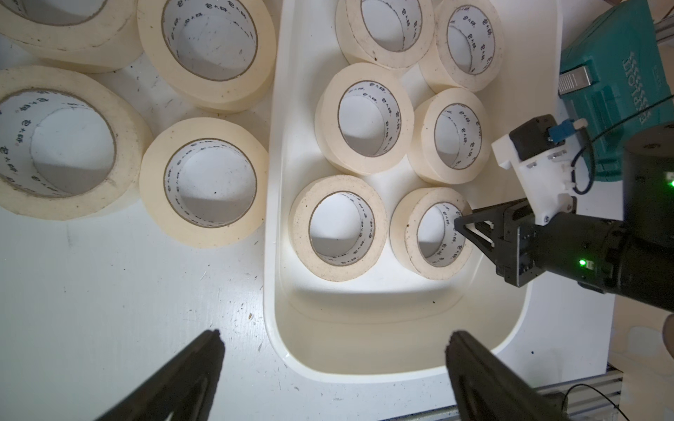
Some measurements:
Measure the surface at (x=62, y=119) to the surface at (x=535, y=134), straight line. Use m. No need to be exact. 0.44
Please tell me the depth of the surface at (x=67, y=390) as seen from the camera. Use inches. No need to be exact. 9
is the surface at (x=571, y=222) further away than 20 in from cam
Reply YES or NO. NO
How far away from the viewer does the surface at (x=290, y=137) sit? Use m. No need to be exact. 0.28
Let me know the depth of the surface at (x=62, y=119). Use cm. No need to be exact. 22
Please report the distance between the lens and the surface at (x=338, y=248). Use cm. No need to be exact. 31
